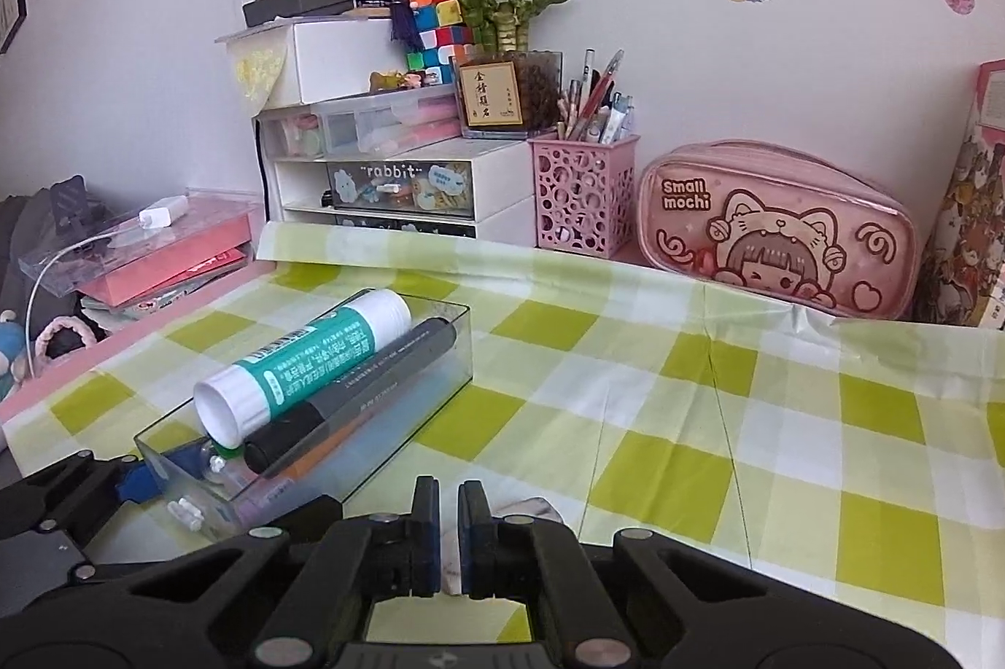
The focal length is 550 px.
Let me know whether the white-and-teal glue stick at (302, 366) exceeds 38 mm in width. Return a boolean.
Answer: False
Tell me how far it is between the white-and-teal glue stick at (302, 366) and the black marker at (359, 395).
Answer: 27 mm.
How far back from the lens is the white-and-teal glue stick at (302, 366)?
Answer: 217 mm.
